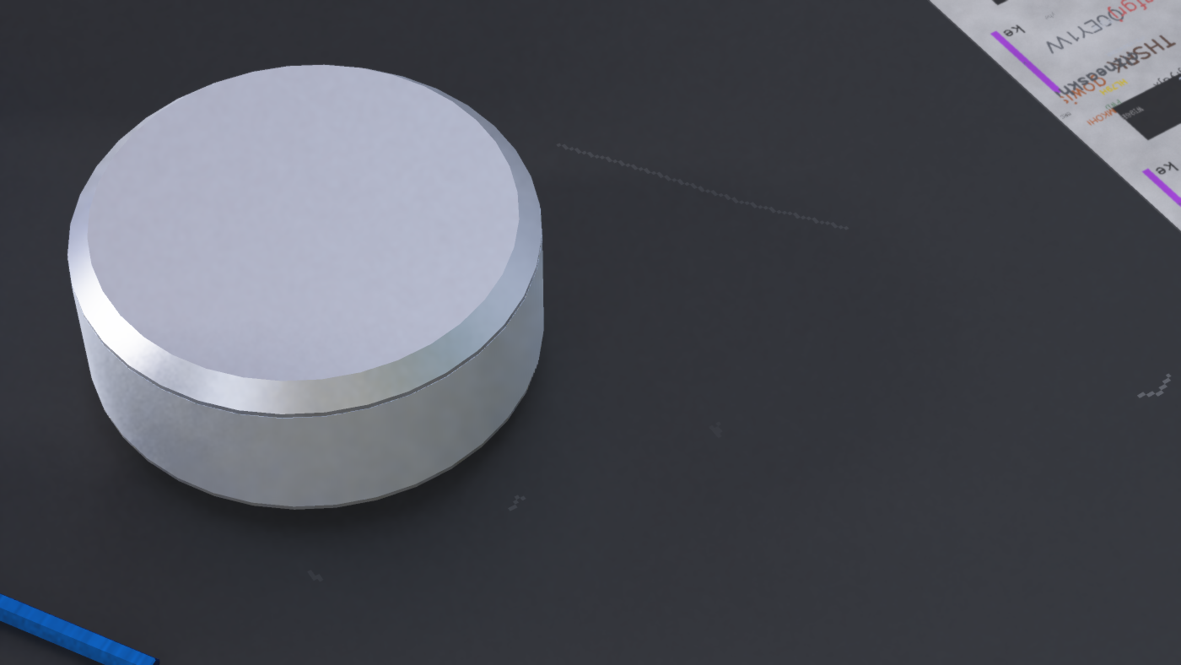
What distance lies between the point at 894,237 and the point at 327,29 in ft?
0.422

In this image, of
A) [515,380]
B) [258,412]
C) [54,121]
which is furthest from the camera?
[54,121]

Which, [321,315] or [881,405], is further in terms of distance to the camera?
[881,405]

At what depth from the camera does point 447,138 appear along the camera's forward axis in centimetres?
49.2

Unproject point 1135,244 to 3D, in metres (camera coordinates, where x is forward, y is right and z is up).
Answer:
(0.523, 0.106, 0.017)

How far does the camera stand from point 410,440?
468 millimetres

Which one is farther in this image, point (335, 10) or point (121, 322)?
point (335, 10)

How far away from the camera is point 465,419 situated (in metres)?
0.475

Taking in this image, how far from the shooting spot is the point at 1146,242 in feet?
1.716

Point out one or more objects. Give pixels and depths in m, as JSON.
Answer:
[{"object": "can", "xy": [310, 285], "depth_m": 0.468}]

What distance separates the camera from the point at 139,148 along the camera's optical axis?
49.0 cm

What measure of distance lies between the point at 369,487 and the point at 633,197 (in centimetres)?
9.2

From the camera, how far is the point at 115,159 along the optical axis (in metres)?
0.488

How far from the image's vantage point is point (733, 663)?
0.459 metres

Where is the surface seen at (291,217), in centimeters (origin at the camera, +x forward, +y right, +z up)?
(47.9, -5.3, 2.1)

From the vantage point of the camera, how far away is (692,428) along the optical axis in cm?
49.3

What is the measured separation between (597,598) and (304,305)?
0.237 feet

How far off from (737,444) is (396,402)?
0.225 ft
